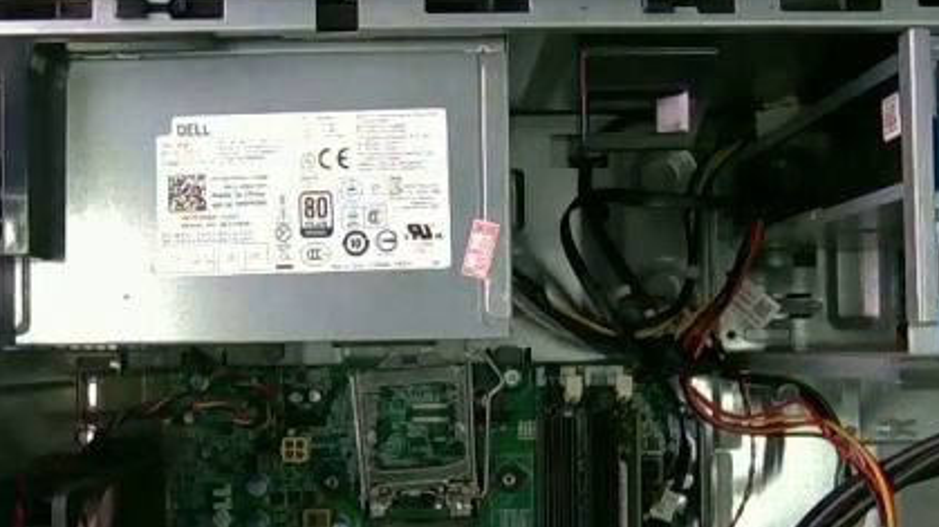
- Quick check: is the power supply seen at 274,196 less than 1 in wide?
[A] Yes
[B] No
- B
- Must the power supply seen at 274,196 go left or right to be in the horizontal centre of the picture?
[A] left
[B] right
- B
